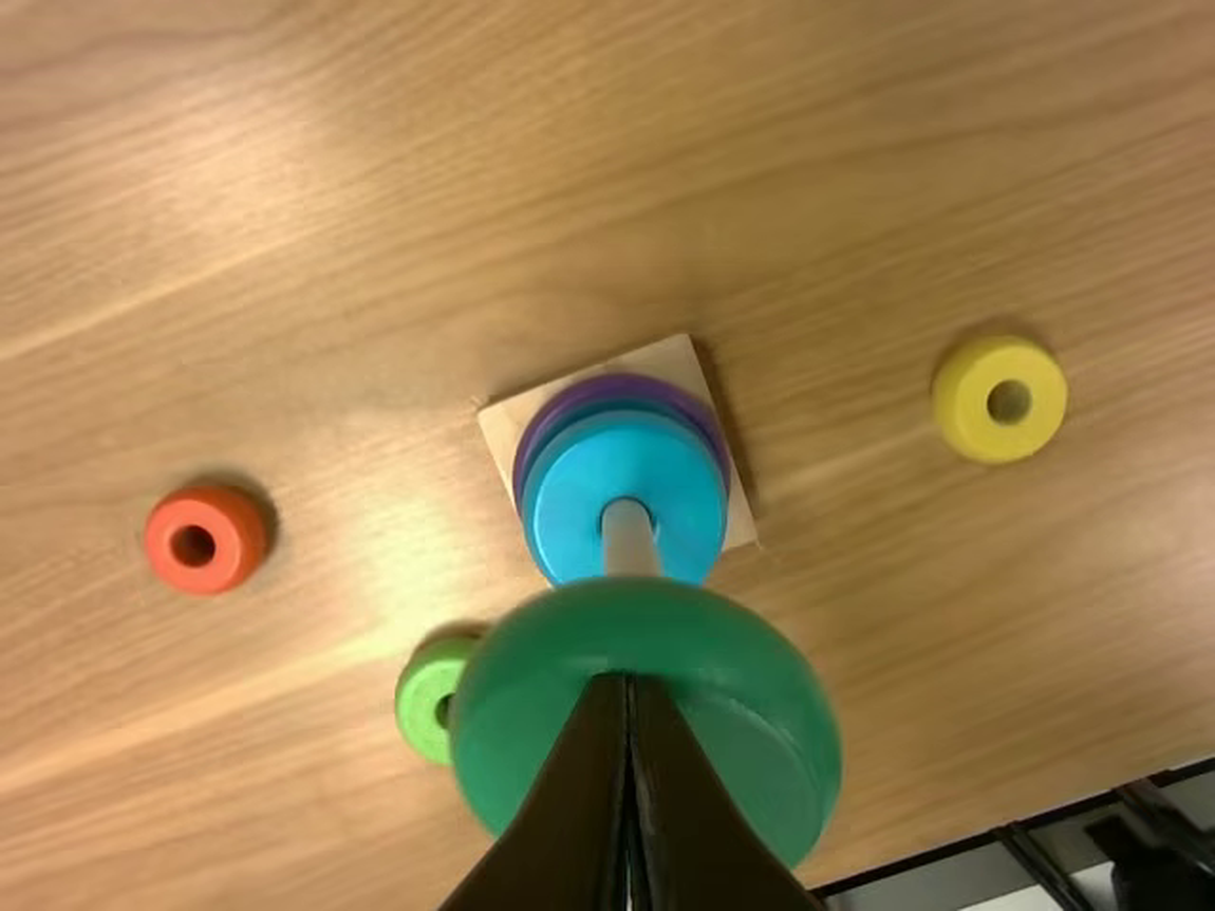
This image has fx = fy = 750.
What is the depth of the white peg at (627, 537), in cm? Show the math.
Real size ≈ 1.4 cm
Edges: (602, 537), (654, 537)
Size in the image = 654 - 602 = 52 px
Distance from the camera = focal length · real size / size in the image = 750 · 1.4 / 52 = 20.2 cm
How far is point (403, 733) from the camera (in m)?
0.299
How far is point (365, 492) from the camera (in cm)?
29.9
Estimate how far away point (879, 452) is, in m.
0.302
